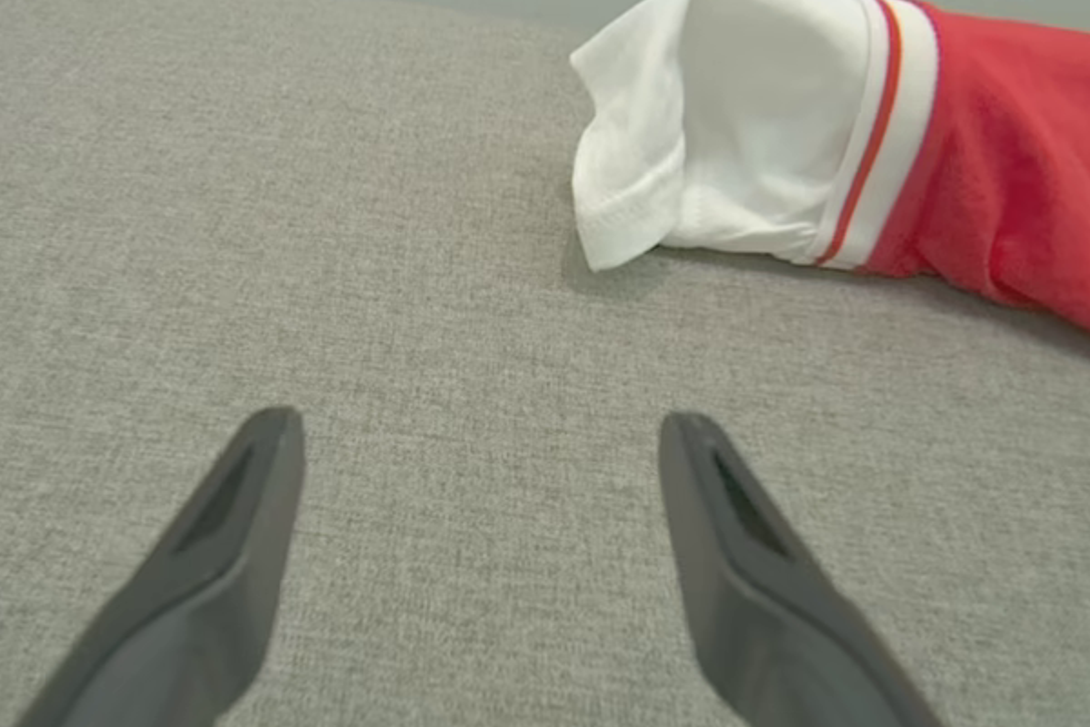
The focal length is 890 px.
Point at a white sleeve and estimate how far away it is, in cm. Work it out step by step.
Pixel: (756, 77)
Endpoints: (595, 117), (929, 115)
Span in the image = sqrt((929 - 595)^2 + (117 - 115)^2) = 334 px
Actual span: about 8.3 cm
Distance from the camera = focal length * actual span / span in the image = 890 * 8.3 / 334 = 22.1 cm
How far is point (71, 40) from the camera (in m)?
0.332
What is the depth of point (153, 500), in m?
0.180
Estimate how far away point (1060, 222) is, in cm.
22.5
